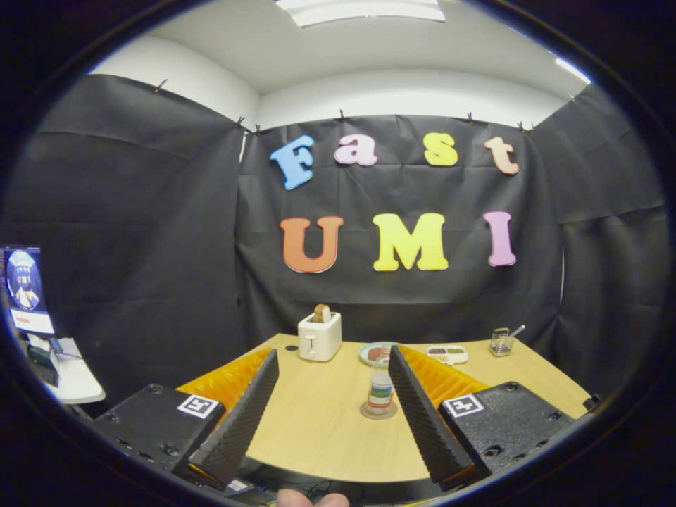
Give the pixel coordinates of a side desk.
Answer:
[77,380]

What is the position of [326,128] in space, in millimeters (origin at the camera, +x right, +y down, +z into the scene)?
(-63, -825, 1143)

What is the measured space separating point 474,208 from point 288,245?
923mm

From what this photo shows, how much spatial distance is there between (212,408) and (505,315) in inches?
47.56

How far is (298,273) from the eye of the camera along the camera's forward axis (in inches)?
42.06

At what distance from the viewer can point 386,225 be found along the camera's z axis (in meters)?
1.032

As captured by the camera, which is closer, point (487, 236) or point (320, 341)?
point (320, 341)

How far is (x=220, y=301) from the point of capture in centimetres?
98.1

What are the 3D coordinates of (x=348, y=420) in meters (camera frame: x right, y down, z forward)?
(0.026, 0.414, 0.374)

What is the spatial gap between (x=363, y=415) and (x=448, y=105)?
1.811m

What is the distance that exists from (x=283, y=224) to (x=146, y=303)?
0.765 m

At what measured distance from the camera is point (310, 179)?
112.9 centimetres

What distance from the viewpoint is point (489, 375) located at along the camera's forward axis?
0.482 meters

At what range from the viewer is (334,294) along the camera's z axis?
1019mm

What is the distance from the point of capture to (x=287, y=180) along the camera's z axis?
1155mm

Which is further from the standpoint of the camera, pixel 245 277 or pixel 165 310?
pixel 245 277

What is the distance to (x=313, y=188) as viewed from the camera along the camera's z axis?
112.0cm

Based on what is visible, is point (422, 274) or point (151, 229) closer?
point (151, 229)
